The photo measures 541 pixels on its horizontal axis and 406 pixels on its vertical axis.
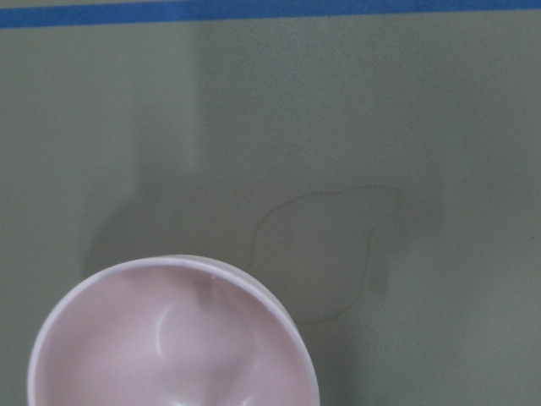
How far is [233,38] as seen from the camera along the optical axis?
0.20 meters

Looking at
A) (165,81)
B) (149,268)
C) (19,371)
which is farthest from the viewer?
(19,371)

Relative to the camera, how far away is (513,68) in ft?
0.61

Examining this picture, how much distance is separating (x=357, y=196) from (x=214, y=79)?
0.09m

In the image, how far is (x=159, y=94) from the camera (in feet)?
0.66

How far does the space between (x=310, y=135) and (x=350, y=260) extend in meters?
0.07

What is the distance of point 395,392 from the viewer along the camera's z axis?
8.25 inches

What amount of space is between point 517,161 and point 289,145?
0.11m

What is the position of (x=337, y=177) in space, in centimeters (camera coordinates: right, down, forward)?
(3.4, -1.2, 19.9)

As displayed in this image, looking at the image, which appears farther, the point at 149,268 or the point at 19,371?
the point at 19,371

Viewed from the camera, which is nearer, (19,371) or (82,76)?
(82,76)

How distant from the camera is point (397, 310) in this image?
20.4 cm

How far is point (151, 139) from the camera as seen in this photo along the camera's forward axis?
205mm

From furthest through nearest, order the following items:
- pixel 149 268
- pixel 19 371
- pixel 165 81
1. pixel 19 371
2. pixel 165 81
3. pixel 149 268

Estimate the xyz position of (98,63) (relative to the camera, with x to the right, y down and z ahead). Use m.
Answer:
(-0.090, -0.072, 0.203)

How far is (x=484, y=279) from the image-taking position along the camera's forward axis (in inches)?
7.83

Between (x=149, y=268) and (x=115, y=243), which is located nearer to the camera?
(x=149, y=268)

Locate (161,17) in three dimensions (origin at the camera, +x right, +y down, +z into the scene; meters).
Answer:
(-0.055, -0.094, 0.198)

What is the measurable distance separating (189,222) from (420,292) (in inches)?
4.98

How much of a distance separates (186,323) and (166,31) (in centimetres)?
15.2

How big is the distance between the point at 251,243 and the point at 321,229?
0.123 feet

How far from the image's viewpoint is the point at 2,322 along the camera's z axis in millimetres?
224

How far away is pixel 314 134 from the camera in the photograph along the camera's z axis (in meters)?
0.20
